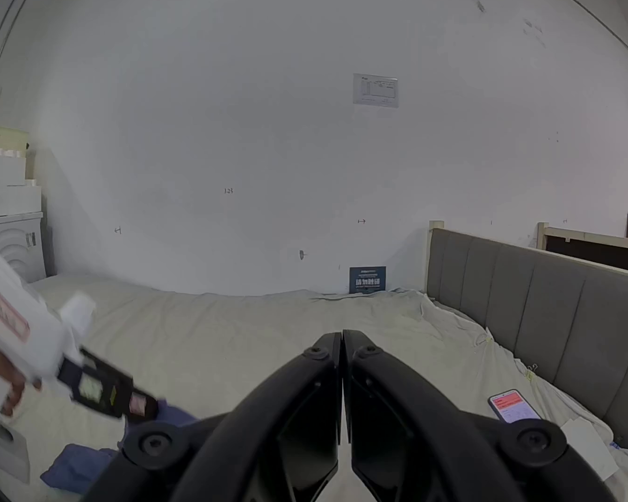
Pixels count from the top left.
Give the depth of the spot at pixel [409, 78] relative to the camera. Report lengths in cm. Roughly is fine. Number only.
106
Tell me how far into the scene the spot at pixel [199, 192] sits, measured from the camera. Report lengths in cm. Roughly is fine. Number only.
114
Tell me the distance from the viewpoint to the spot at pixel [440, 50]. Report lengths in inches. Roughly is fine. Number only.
40
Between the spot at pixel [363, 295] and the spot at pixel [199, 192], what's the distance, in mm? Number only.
879
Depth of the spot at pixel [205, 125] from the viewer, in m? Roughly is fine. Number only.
1.09
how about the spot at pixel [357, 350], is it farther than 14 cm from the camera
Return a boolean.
False
